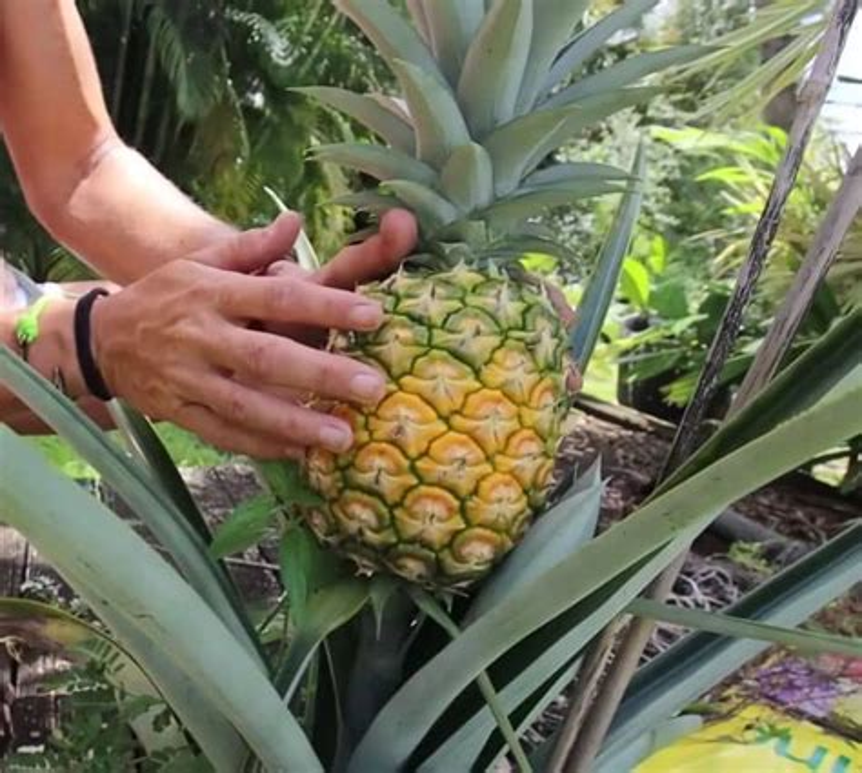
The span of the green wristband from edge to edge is 1.3 cm.
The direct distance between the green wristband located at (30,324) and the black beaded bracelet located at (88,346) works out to 7.7 cm.
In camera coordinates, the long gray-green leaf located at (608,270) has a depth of 102.6 cm.
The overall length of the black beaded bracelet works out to 6.0 cm.
